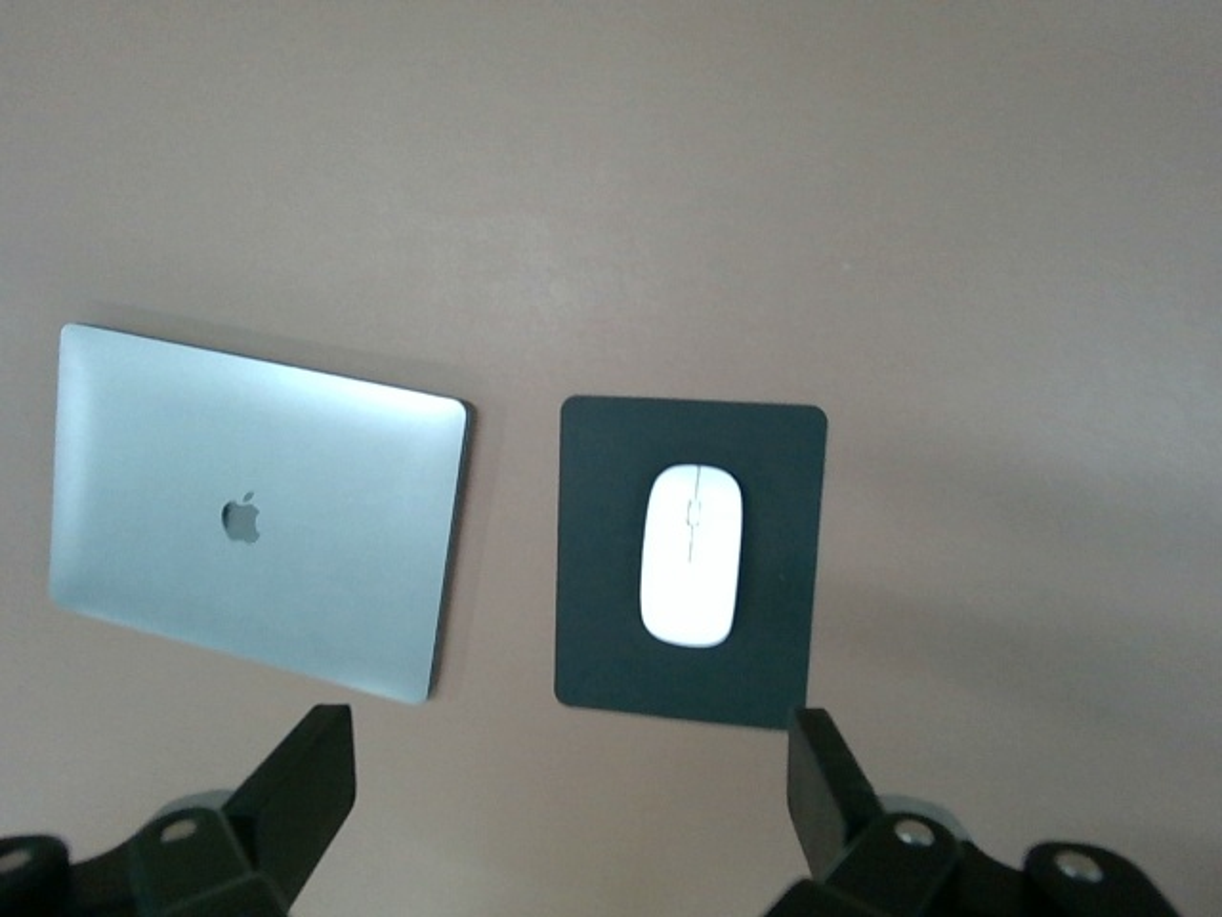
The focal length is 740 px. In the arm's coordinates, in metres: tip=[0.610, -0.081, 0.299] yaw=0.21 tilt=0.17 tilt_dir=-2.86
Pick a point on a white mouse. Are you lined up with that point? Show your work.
White mouse: at (694, 516)
Where the gripper would land: (678, 523)
Gap right in the picture ~ 0.010 m
Gap up in the picture ~ 0.004 m
Picture right, in the arm's axes = (cos(yaw), sin(yaw)) = (cos(0.21), sin(0.21)) = (0.978, 0.208)
Picture up, in the arm's axes = (-sin(yaw), cos(yaw)) = (-0.208, 0.978)
Move = gap right * picture right + gap up * picture up = 0.010 * (0.978, 0.208) + 0.004 * (-0.208, 0.978) = (0.009, 0.006) m
Target = tip + move = (0.610, -0.081) + (0.009, 0.006) = (0.619, -0.075) m
Length of the move = sqrt(0.009**2 + 0.006**2) = 0.011 m
Lined up (within 0.02 m)? 0.011 < 0.02, so yes
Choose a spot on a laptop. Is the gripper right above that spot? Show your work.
Laptop: at (252, 511)
Where the gripper would land: (678, 523)
Gap right in the picture ~ -0.292 m
Gap up in the picture ~ 0.001 m
Picture right, in the arm's axes = (cos(yaw), sin(yaw)) = (cos(0.21), sin(0.21)) = (0.978, 0.208)
Picture up, in the arm's axes = (-sin(yaw), cos(yaw)) = (-0.208, 0.978)
Move = gap right * picture right + gap up * picture up = -0.292 * (0.978, 0.208) + 0.001 * (-0.208, 0.978) = (-0.286, -0.060) m
Target = tip + move = (0.610, -0.081) + (-0.286, -0.060) = (0.324, -0.141) m
Length of the move = sqrt((-0.286)**2 + (-0.060)**2) = 0.292 m
Lined up (within 0.02 m)? 0.292 >= 0.02, so no
